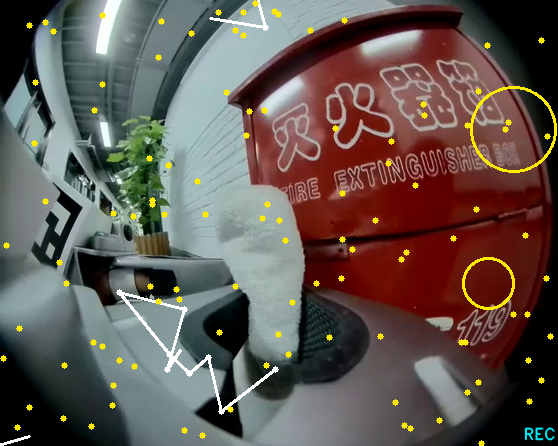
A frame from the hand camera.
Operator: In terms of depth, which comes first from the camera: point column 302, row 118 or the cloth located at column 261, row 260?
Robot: the cloth located at column 261, row 260
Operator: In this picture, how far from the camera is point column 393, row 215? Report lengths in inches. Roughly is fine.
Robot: ~3 inches
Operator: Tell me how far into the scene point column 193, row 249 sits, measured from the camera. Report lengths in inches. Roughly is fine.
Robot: ~40 inches
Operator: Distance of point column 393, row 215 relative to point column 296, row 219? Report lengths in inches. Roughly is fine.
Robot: ~3 inches
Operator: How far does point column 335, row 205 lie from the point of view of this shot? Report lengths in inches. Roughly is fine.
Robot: ~4 inches
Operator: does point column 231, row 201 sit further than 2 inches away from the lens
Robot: yes
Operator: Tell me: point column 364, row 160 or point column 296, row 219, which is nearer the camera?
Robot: point column 364, row 160
